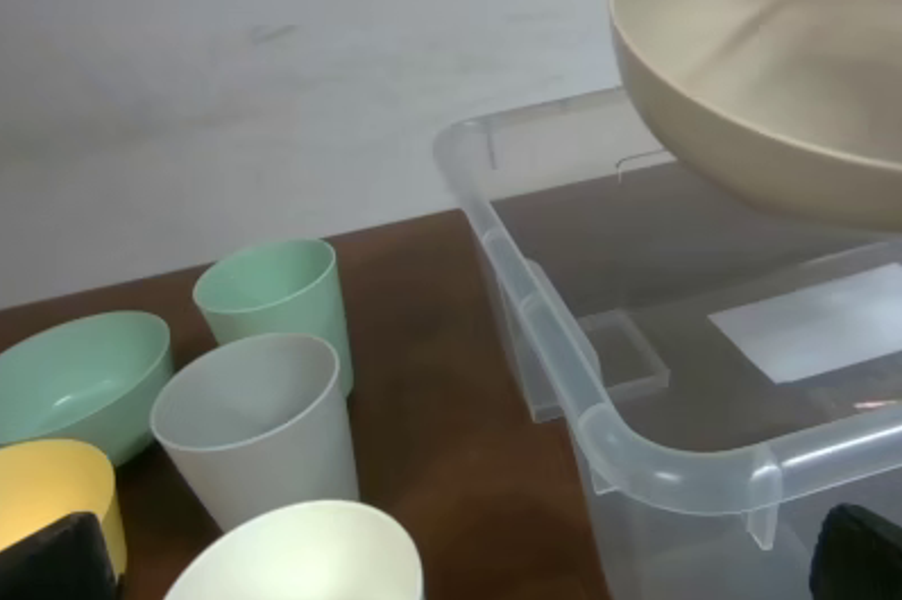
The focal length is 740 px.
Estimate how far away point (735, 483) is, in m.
0.15
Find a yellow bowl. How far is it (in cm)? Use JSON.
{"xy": [12, 490], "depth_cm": 34.0}
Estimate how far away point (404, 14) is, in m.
0.56
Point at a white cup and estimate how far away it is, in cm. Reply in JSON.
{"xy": [250, 410], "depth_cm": 33.2}
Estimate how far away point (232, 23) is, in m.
0.55
